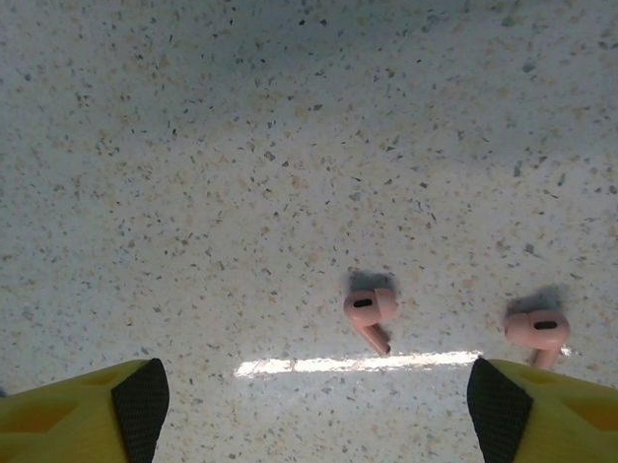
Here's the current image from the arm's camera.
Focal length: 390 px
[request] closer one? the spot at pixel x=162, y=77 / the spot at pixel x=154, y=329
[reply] I'd say the spot at pixel x=162, y=77.
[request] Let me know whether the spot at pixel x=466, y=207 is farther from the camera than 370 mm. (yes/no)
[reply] No.
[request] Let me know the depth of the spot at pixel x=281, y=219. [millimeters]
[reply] The camera is 169 mm from the spot at pixel x=281, y=219.
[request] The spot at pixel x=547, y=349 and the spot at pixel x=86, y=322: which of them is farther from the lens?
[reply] I'd go with the spot at pixel x=86, y=322.
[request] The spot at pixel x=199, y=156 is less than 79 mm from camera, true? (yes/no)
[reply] No.
